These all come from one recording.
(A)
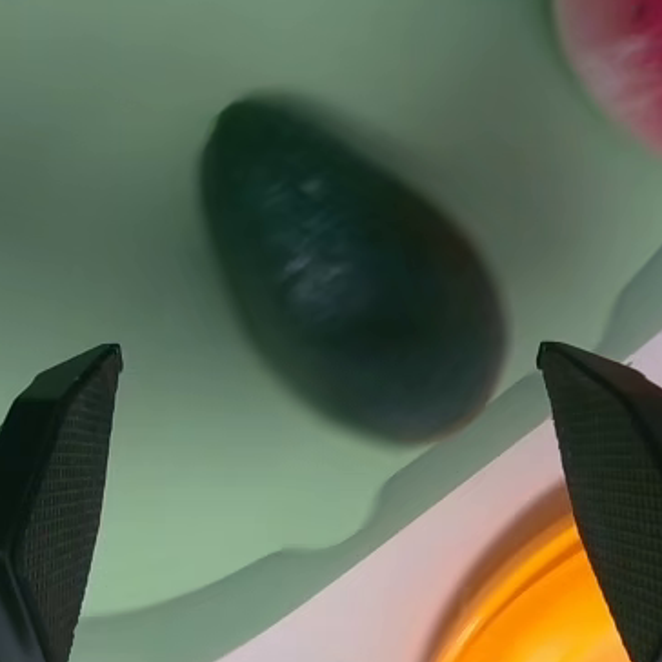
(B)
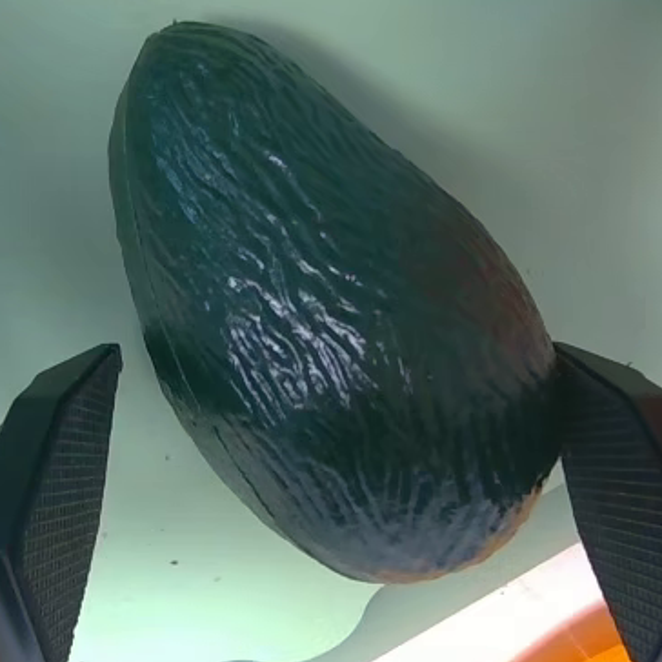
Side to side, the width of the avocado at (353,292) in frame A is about 5.8 centimetres.
